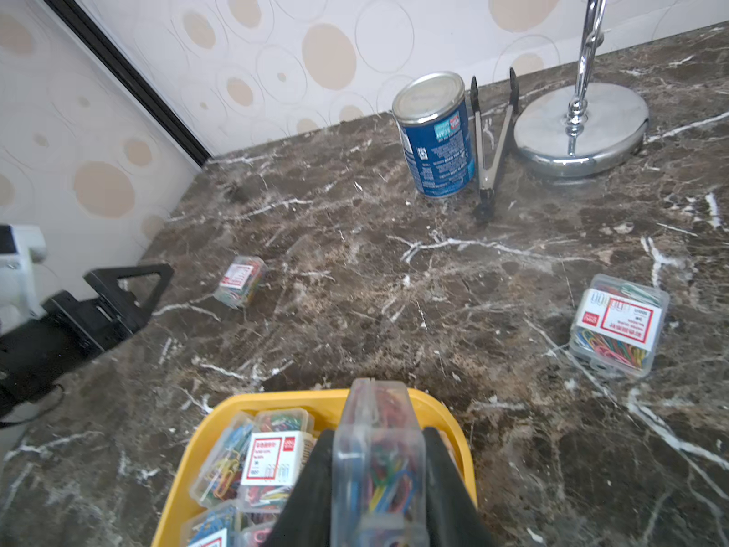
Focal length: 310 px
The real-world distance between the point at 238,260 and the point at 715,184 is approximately 0.566 m.
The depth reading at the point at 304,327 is 0.383 m.
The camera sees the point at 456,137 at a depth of 0.345 m.
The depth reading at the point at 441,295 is 0.331 m.
